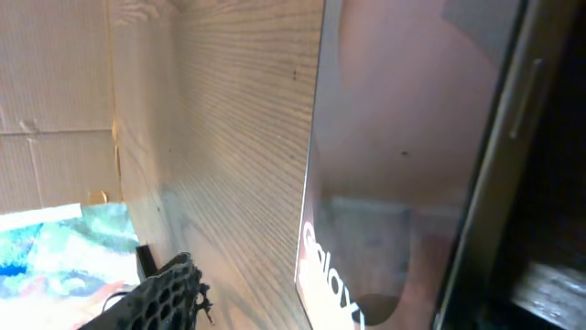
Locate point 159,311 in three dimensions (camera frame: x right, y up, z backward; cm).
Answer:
(-3.0, -3.3, -6.7)

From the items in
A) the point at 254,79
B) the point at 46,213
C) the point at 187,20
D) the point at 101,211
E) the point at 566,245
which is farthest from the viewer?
the point at 101,211

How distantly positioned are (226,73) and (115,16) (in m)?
0.539

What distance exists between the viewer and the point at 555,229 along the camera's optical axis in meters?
0.062

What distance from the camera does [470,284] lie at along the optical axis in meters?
0.077

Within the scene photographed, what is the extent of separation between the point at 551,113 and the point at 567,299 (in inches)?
1.52

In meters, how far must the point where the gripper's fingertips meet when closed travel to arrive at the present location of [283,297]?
0.075

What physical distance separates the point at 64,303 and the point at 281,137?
1.067 metres

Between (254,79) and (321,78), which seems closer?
(321,78)

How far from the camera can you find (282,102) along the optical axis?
140mm

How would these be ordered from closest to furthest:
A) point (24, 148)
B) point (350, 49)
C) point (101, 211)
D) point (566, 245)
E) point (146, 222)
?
point (566, 245)
point (350, 49)
point (146, 222)
point (24, 148)
point (101, 211)

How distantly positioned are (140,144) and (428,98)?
499 mm

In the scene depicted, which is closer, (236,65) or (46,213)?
(236,65)

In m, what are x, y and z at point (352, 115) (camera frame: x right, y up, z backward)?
(0.022, 0.017, -0.104)

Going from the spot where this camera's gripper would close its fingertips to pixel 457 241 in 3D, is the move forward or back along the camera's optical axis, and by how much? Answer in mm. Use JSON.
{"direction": "back", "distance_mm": 18}

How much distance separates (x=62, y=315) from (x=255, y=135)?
1072 millimetres

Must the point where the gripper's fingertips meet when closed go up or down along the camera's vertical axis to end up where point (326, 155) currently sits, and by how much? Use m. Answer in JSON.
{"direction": "up", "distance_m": 0.038}

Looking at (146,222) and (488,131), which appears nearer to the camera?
(488,131)

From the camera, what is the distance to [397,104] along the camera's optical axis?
88mm

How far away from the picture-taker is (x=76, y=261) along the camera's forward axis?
2.779ft

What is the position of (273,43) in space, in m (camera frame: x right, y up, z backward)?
(-0.008, 0.057, -0.141)

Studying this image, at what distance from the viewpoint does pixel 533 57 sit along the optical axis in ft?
0.199

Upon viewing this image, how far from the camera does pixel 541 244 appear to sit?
64 millimetres

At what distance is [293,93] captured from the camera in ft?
0.433

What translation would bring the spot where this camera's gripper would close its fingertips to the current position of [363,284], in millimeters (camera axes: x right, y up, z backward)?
(27, -9, -13)

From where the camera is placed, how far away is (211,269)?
256 millimetres

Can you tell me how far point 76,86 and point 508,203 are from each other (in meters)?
0.883
